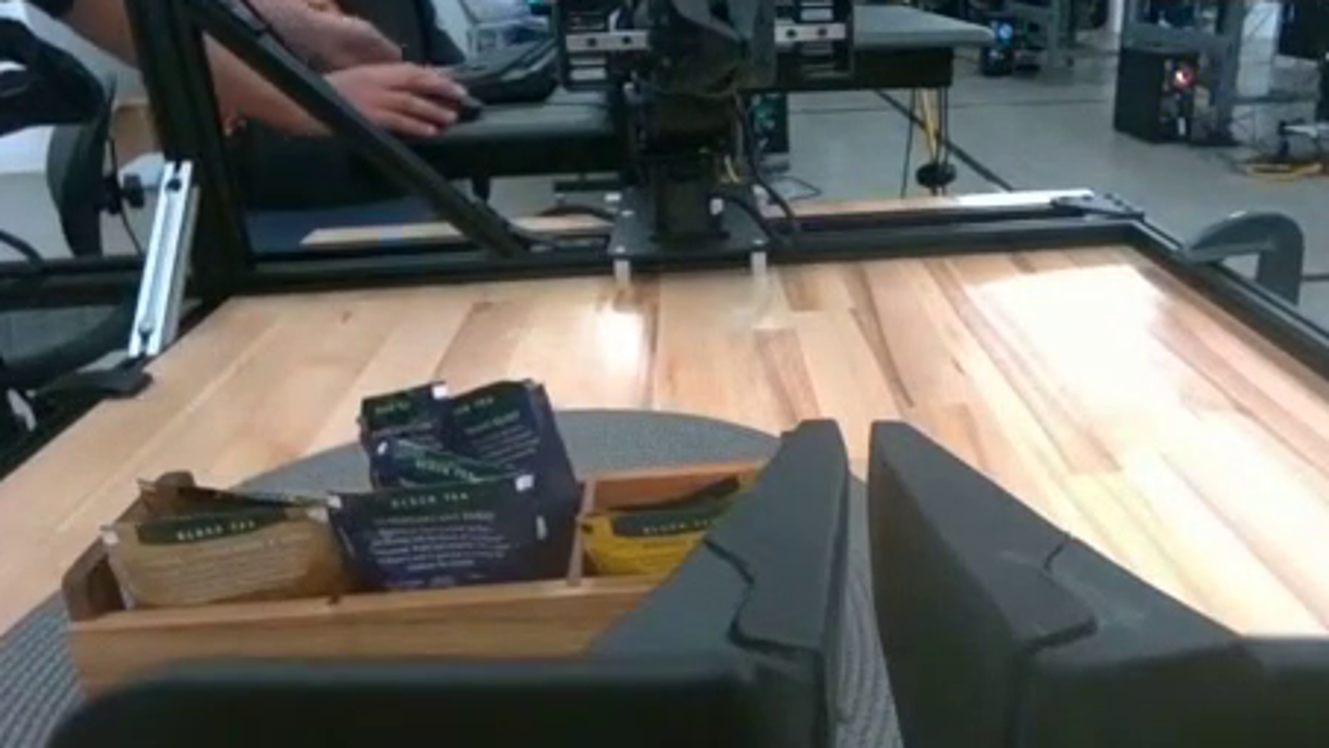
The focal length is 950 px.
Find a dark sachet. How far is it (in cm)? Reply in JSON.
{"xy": [456, 532], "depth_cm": 31.5}
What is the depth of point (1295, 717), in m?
0.036
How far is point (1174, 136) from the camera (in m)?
5.108
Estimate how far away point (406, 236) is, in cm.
80.3
